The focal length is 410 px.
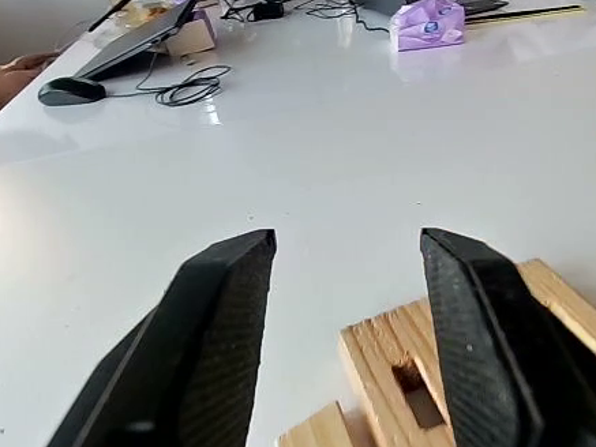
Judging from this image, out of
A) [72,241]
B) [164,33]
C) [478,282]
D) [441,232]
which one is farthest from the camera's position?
[164,33]

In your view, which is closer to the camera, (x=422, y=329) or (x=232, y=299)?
(x=232, y=299)

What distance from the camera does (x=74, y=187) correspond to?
468 millimetres

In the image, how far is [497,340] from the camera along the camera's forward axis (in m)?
0.058

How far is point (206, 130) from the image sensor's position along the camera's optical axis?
546 mm

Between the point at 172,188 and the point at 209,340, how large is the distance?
392mm

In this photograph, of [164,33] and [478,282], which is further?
[164,33]

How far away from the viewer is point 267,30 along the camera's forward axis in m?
0.960

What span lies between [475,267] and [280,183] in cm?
35.1

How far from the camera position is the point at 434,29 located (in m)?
0.679

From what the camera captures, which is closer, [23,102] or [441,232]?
[441,232]

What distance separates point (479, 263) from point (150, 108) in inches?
25.42

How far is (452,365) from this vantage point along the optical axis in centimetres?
7.7

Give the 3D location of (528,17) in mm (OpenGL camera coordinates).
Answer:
(451, 405, -766)

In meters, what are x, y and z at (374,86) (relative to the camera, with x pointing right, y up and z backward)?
(0.112, 0.199, -0.588)

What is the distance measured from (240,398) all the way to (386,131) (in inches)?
17.06

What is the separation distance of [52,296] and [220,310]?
31.7cm

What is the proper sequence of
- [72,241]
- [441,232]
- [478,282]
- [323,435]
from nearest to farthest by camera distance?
[478,282] → [441,232] → [323,435] → [72,241]

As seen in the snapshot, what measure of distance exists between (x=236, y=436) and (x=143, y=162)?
1.514 ft

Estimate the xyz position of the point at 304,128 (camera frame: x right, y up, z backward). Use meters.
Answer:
(0.009, 0.117, -0.509)

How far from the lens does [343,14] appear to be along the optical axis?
991mm

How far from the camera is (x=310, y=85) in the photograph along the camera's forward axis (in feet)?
2.066

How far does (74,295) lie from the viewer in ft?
1.082
